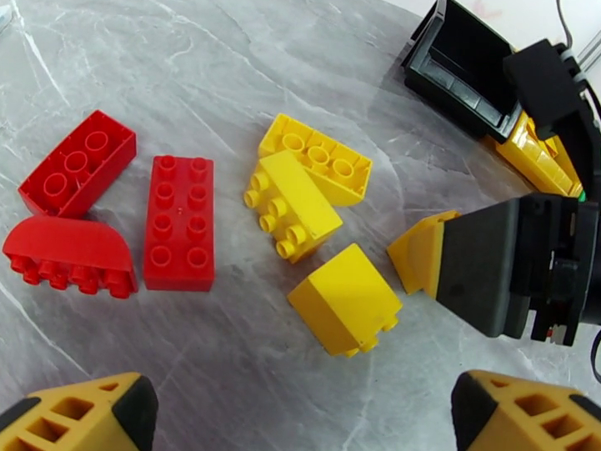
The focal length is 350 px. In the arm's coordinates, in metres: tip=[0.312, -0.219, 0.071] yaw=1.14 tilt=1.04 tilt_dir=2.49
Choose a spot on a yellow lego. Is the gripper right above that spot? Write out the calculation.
Yellow lego: at (344, 301)
Where the gripper would land: (258, 398)
Error right in the picture ≈ 0.028 m
Error up in the picture ≈ 0.042 m
Picture right, in the arm's axes = (cos(yaw), sin(yaw)) = (cos(1.14), sin(1.14)) = (0.418, 0.909)
Picture up, in the arm's axes = (-sin(yaw), cos(yaw)) = (-0.909, 0.418)
Move = error right * picture right + error up * picture up = 0.028 * (0.418, 0.909) + 0.042 * (-0.909, 0.418) = (-0.026, 0.043) m
New position = tip + move = (0.312, -0.219) + (-0.026, 0.043) = (0.286, -0.176) m
Length of the move = sqrt((-0.026)^2 + 0.043^2) = 0.050 m
Lined up (within 0.02 m)? 0.050 >= 0.02, so no
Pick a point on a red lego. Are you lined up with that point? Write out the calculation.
Red lego: at (90, 158)
Where the gripper would land: (258, 398)
Error right in the picture ≈ -0.100 m
Error up in the picture ≈ 0.100 m
Picture right, in the arm's axes = (cos(yaw), sin(yaw)) = (cos(1.14), sin(1.14)) = (0.418, 0.909)
Picture up, in the arm's axes = (-sin(yaw), cos(yaw)) = (-0.909, 0.418)
Move = error right * picture right + error up * picture up = -0.100 * (0.418, 0.909) + 0.100 * (-0.909, 0.418) = (-0.133, -0.049) m
New position = tip + move = (0.312, -0.219) + (-0.133, -0.049) = (0.179, -0.268) m
Length of the move = sqrt((-0.133)^2 + (-0.049)^2) = 0.142 m
Lined up (within 0.02 m)? 0.142 >= 0.02, so no
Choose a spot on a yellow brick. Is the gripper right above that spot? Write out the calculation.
Yellow brick: at (414, 253)
Where the gripper would land: (258, 398)
Error right in the picture ≈ 0.074 m
Error up in the picture ≈ 0.072 m
Picture right, in the arm's axes = (cos(yaw), sin(yaw)) = (cos(1.14), sin(1.14)) = (0.418, 0.909)
Picture up, in the arm's axes = (-sin(yaw), cos(yaw)) = (-0.909, 0.418)
Move = error right * picture right + error up * picture up = 0.074 * (0.418, 0.909) + 0.072 * (-0.909, 0.418) = (-0.035, 0.097) m
New position = tip + move = (0.312, -0.219) + (-0.035, 0.097) = (0.277, -0.122) m
Length of the move = sqrt((-0.035)^2 + 0.097^2) = 0.103 m
Lined up (within 0.02 m)? 0.103 >= 0.02, so no
